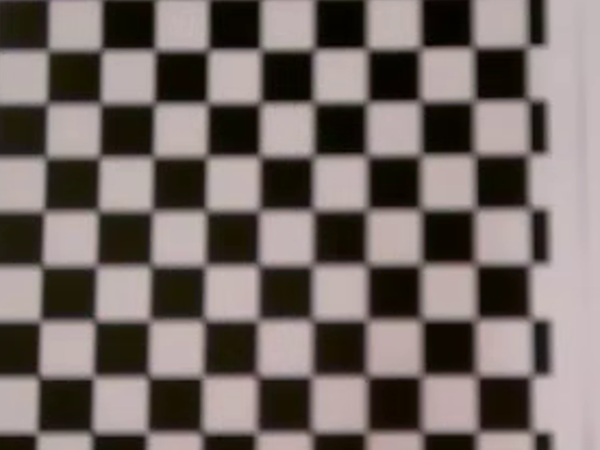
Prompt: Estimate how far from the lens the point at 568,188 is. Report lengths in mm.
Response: I'd estimate 94 millimeters.

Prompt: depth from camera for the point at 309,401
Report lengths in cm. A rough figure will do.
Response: The point at 309,401 sits about 10 centimeters away.

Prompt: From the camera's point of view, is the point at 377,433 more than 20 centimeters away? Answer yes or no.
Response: no

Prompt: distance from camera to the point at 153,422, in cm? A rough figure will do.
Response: Somewhere near 10 centimeters.

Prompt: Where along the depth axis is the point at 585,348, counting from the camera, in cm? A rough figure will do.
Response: 9 centimeters, roughly.

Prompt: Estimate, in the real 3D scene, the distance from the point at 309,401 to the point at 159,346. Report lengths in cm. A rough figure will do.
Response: roughly 2 centimeters

